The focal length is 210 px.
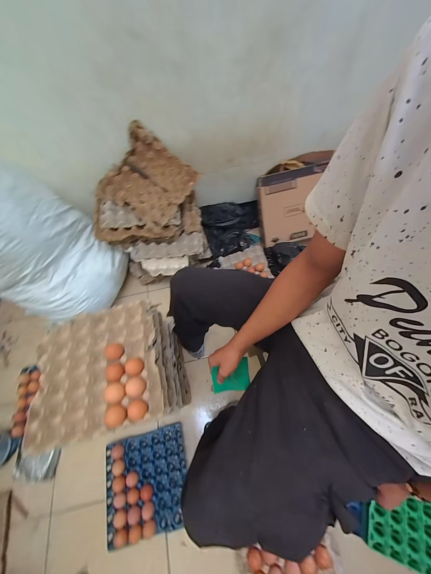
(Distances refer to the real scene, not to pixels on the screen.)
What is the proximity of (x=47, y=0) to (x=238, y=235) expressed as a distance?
1.032 meters

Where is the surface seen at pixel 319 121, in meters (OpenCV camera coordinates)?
(0.492, -0.782, 0.978)

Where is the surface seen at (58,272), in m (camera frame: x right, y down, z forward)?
(-0.634, -0.060, 0.837)

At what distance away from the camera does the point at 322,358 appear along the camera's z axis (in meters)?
0.344

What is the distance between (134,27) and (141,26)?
23 mm

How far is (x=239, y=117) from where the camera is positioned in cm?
88.7

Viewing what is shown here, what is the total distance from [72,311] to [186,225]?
60.3cm

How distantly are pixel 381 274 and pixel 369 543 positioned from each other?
91.2 cm

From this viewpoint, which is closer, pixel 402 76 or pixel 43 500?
pixel 402 76

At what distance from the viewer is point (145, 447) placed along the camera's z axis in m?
0.801

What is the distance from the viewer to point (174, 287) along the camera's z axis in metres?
0.581

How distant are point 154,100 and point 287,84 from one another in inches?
20.23

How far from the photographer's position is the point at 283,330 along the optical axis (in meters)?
0.426

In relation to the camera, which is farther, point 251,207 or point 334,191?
point 251,207

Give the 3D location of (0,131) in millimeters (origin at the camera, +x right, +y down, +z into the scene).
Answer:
(-908, -657, 875)

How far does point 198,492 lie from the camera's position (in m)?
0.392

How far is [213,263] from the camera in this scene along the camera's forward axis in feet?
3.738

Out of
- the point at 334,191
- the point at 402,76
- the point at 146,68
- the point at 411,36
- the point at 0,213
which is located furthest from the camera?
the point at 411,36

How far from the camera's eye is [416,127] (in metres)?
0.146

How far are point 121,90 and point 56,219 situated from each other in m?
0.510

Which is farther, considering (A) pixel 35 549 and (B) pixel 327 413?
(A) pixel 35 549

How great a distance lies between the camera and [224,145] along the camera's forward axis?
1005 mm

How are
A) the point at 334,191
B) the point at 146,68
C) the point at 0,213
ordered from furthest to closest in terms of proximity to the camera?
1. the point at 146,68
2. the point at 0,213
3. the point at 334,191
